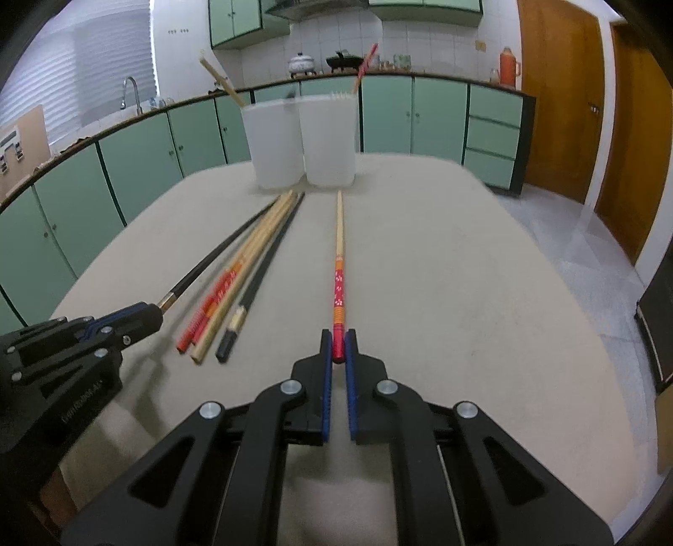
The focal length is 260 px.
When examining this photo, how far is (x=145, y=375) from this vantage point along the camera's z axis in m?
0.125

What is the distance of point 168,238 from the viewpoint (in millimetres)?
259

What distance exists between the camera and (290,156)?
1.022 ft

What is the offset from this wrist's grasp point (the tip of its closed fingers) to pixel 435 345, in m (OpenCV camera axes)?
(0.055, 0.005, 0.010)

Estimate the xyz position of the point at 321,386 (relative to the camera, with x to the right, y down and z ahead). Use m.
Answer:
(-0.005, 0.036, 0.077)

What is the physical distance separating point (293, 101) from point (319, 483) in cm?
34.7

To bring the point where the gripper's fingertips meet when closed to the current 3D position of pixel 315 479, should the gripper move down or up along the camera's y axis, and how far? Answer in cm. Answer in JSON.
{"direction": "down", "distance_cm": 5.4}

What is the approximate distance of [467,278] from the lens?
0.180 meters

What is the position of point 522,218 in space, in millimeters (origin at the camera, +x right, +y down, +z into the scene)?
(1135, -349, 1270)

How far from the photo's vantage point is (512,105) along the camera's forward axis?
3.508ft

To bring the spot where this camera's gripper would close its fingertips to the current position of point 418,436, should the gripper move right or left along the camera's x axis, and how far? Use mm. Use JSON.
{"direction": "right", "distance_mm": 19}

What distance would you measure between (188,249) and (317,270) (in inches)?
5.72

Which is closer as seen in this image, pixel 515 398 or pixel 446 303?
pixel 515 398

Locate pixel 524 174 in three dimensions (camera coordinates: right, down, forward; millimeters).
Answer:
(1265, -682, 1320)

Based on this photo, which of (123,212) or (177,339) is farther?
(123,212)

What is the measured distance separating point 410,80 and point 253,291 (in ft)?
5.682

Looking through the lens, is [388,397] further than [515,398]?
No

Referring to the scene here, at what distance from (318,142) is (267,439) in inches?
12.32

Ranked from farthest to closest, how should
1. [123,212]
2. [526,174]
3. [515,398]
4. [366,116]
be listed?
[526,174] > [366,116] > [123,212] > [515,398]

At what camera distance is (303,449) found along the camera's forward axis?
99 millimetres

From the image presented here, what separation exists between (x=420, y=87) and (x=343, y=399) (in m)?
1.777

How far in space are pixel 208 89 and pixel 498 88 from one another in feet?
7.771

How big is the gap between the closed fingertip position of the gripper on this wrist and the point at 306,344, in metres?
0.026

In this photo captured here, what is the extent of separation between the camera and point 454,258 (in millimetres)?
199

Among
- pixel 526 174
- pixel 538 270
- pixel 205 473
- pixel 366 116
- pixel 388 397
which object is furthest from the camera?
pixel 526 174

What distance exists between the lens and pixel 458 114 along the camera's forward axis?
1.285 metres

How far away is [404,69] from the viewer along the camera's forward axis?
1.287m
